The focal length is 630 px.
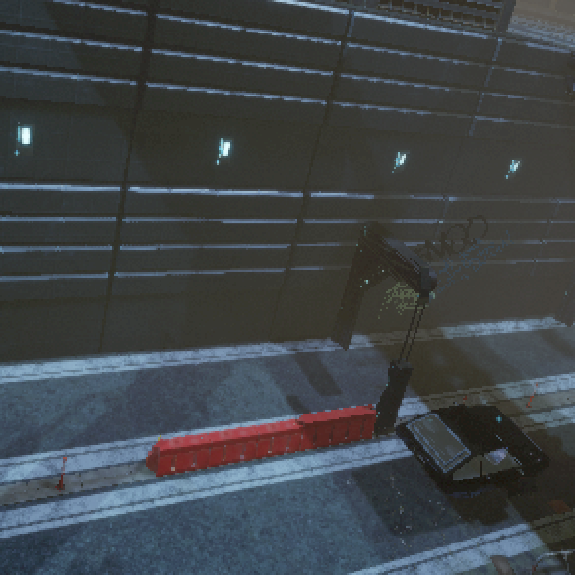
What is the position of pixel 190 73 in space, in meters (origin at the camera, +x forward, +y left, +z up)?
(16.62, 2.72, 5.95)

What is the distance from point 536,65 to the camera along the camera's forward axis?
21751 mm

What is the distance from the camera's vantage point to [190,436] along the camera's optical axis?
17.8 meters

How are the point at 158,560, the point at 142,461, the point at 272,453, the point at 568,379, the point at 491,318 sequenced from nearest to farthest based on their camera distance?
1. the point at 158,560
2. the point at 142,461
3. the point at 272,453
4. the point at 568,379
5. the point at 491,318

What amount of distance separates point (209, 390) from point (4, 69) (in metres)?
11.3

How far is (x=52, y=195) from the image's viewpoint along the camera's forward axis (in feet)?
55.7

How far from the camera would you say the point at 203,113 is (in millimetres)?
17454

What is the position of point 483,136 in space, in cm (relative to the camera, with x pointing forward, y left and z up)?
(2250, -713, 557)

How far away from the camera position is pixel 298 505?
1783cm

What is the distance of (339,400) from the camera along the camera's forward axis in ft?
71.4

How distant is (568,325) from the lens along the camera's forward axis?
29.9 m

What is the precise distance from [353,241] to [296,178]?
376 centimetres

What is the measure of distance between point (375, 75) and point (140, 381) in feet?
39.7

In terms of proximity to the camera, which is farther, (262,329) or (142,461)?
(262,329)

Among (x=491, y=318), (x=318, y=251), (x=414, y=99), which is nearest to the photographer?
(x=414, y=99)

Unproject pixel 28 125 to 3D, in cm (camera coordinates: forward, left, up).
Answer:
(1581, 679, 427)

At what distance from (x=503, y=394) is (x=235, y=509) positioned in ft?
38.0

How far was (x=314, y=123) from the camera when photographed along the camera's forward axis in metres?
19.2

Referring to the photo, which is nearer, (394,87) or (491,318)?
(394,87)

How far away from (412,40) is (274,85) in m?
4.88

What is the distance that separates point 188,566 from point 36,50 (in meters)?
12.6

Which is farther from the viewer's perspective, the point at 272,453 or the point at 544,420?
the point at 544,420

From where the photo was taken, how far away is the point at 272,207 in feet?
66.6
